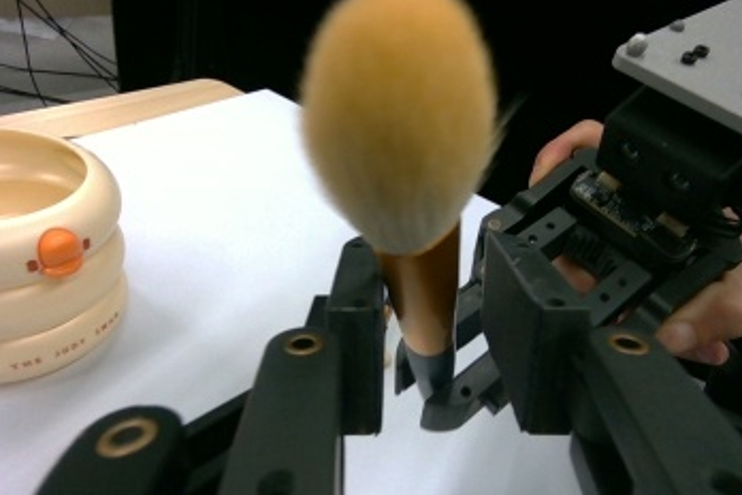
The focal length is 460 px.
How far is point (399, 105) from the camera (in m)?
0.06
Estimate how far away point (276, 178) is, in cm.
44.3
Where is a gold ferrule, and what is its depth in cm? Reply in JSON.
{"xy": [425, 297], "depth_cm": 8.8}
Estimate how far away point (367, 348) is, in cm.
7.8
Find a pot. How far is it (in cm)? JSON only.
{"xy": [11, 261], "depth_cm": 18.8}
